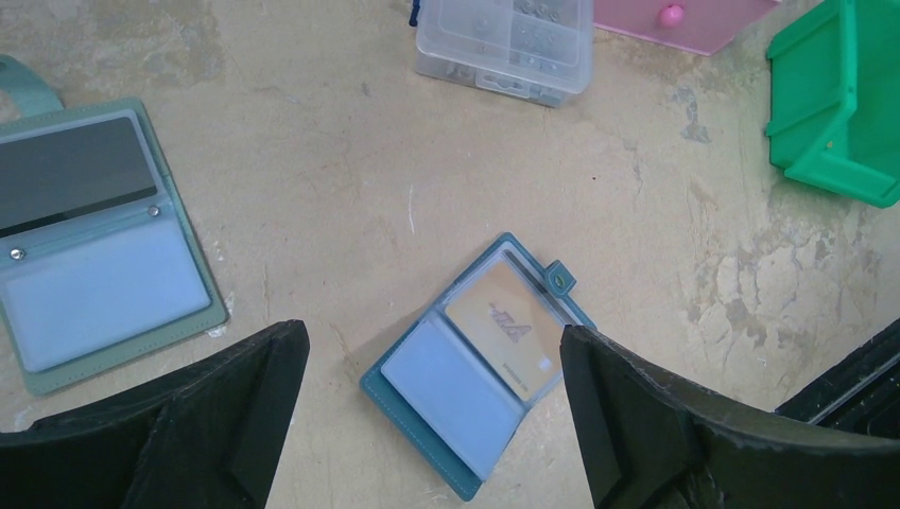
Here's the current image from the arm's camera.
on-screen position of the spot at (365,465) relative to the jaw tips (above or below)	Below.
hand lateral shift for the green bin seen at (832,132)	Right by 13 inches.
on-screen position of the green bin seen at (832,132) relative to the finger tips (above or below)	Above.
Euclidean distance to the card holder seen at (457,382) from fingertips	6 inches.
